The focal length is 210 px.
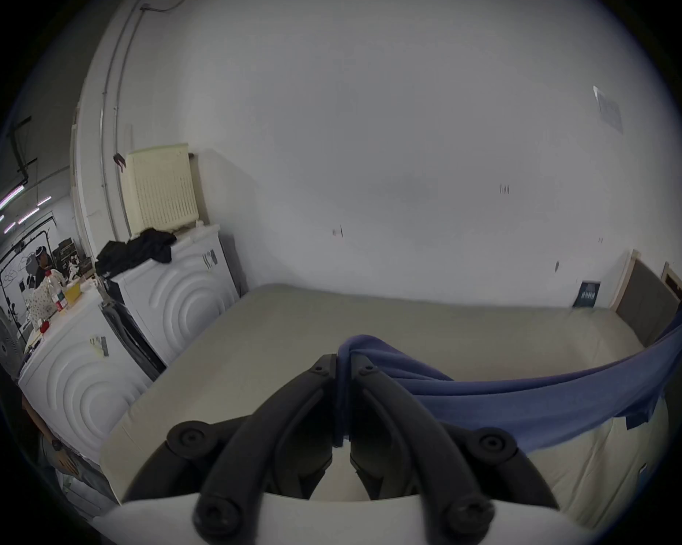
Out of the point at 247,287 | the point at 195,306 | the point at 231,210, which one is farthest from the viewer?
the point at 247,287

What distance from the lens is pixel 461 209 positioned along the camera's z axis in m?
0.637

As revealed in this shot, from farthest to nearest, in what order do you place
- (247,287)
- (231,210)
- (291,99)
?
(247,287)
(231,210)
(291,99)

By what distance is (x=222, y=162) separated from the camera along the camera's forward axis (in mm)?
860

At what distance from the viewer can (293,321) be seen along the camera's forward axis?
2.427ft

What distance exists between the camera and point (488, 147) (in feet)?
1.640

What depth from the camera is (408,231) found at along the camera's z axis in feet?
2.439

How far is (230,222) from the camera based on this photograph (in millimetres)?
1018

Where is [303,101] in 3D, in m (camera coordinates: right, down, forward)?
(-0.149, -0.666, 0.622)

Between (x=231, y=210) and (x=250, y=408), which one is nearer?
(x=250, y=408)

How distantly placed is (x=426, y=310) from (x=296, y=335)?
48.5 centimetres

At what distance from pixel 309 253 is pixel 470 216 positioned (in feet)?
2.270

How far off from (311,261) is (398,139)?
2.085ft

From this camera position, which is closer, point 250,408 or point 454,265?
point 250,408

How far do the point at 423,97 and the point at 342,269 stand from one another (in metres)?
0.764

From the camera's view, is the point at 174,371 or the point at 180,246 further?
the point at 180,246

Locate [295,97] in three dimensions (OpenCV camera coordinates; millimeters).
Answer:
(-187, -697, 619)

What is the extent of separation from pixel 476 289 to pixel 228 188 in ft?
4.144

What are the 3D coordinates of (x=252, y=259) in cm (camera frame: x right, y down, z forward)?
(-49.3, -7.2, 108.5)

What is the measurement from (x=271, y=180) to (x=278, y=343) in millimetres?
673

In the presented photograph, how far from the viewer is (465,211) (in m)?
0.633

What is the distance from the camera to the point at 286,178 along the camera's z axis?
0.802m

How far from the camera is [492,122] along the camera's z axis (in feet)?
1.481
